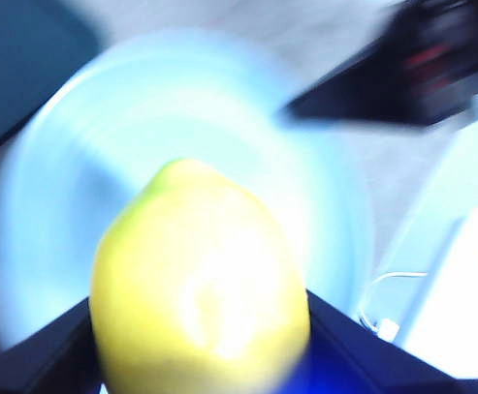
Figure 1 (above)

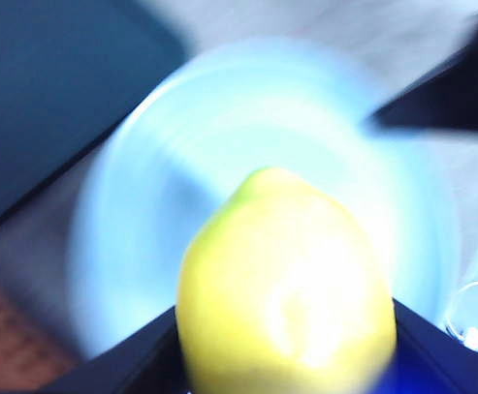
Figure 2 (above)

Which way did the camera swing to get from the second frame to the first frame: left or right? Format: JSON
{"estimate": "right"}
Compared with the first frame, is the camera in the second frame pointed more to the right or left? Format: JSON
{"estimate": "left"}
